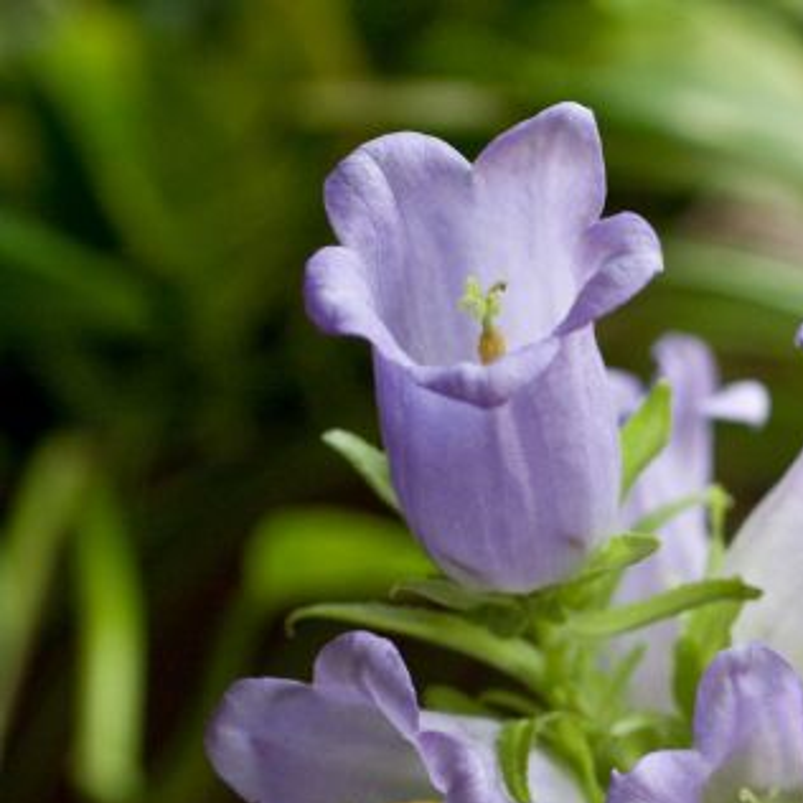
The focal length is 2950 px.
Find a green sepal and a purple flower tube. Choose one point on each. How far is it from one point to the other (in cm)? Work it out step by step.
Green sepal: at (433, 634), depth ≈ 31.6 cm
Purple flower tube: at (489, 339), depth ≈ 31.4 cm
Gap in the image plane ≈ 3.2 cm
Depth gap = 31.6 - 31.4 = 0.2 cm
Distance = √(gap in the image plane² + depth gap²) = √(3.2² + 0.2²) = 3.2 cm
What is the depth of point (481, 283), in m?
0.320
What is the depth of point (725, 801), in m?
0.322
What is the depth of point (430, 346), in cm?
32.2
